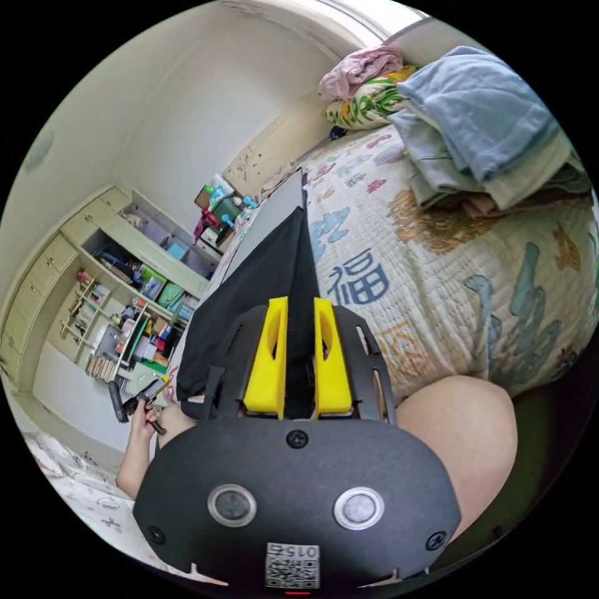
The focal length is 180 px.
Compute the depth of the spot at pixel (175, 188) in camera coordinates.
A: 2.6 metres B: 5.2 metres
A
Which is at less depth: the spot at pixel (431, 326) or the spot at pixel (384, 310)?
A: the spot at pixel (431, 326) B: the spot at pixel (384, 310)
A
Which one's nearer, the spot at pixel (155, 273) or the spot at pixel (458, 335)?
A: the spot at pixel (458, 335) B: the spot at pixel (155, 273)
A
